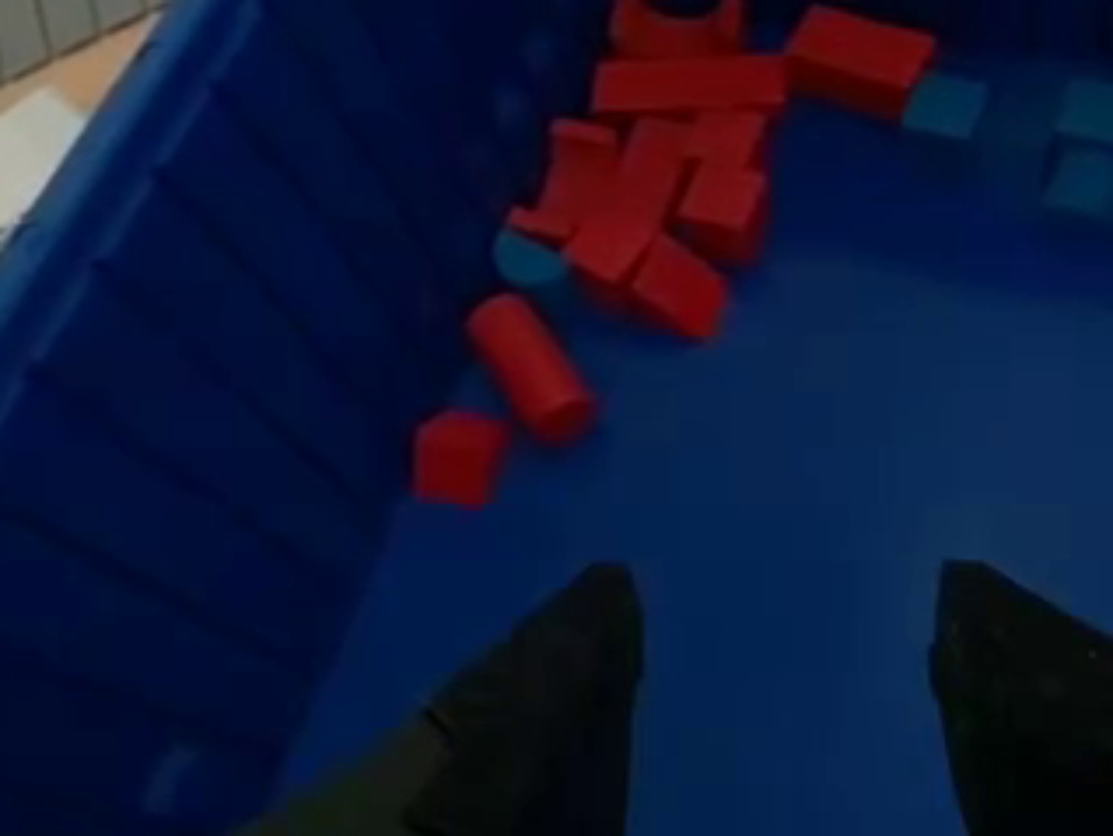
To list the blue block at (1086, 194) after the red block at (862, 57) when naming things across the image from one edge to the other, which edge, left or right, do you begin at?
Left
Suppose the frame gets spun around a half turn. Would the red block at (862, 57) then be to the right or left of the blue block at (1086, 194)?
Right
